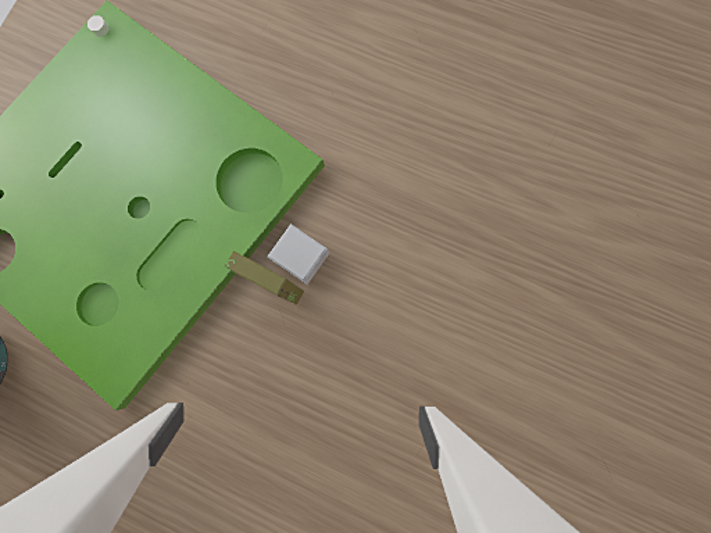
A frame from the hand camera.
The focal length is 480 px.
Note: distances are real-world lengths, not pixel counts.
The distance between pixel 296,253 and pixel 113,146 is 14.9 centimetres.
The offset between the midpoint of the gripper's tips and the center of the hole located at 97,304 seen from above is 16.4 centimetres.
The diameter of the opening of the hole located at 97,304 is 2.8 centimetres.
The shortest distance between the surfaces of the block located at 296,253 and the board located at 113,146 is 1.2 centimetres.
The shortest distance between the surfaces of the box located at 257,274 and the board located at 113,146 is 1.0 centimetres.
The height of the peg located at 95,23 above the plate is 0.7 centimetres.
